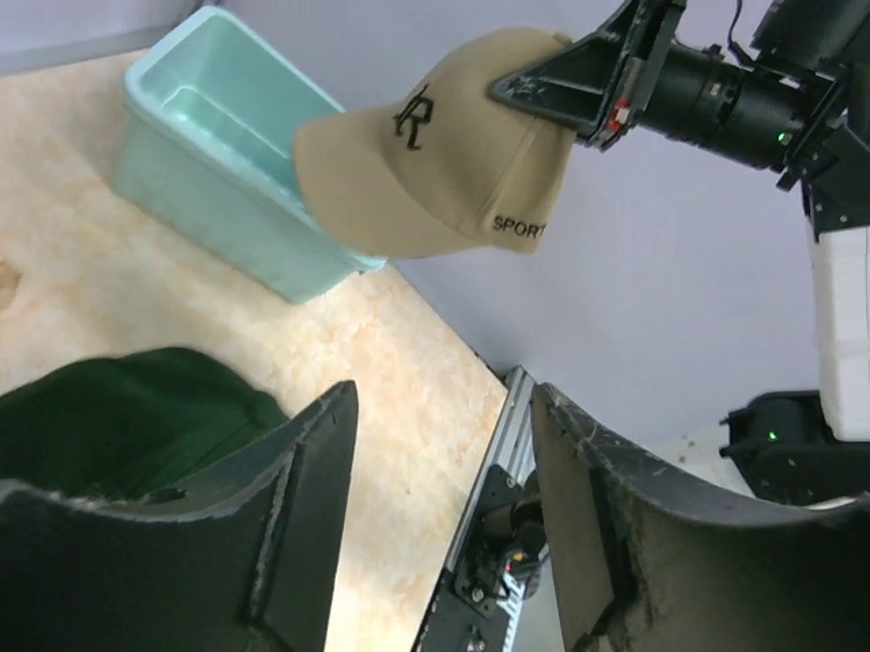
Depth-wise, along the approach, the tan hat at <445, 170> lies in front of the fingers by 26.8 centimeters.
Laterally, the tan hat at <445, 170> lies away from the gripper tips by 0.1 centimeters to the left.
